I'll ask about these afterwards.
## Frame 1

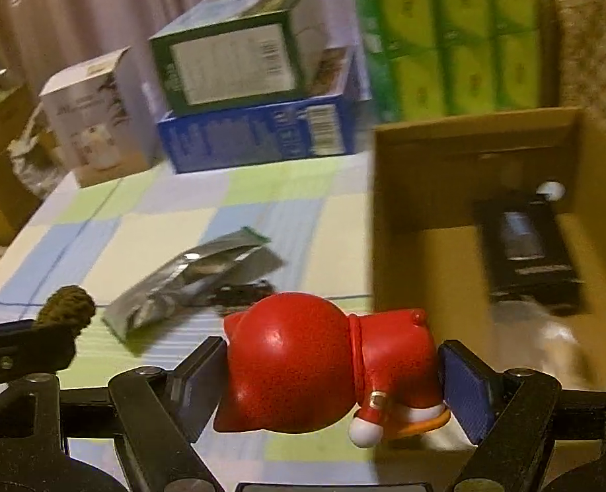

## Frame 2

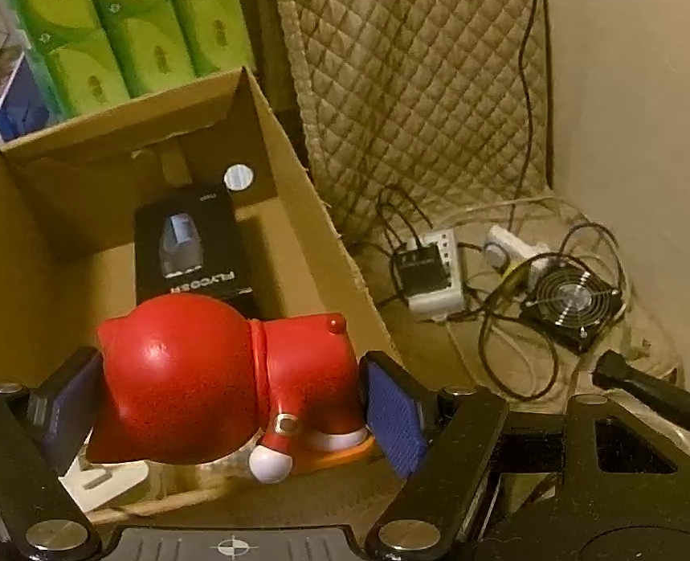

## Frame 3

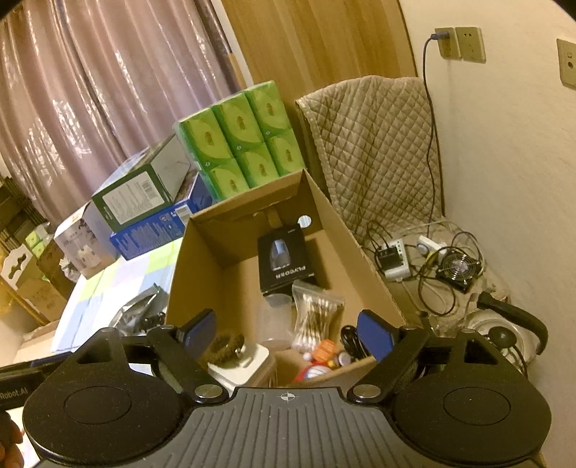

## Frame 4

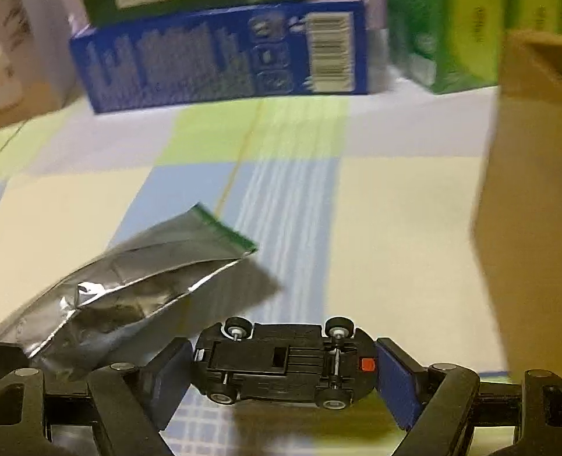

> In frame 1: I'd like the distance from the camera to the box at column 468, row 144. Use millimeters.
451 mm
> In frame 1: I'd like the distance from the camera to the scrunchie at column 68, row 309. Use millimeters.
198 mm
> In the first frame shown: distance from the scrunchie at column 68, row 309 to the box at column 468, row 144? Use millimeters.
384 mm
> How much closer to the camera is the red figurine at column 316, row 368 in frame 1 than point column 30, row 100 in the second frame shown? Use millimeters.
524 mm
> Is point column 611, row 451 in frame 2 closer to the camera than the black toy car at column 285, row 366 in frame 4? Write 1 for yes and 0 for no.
1
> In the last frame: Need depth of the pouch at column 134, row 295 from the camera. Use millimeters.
191 mm
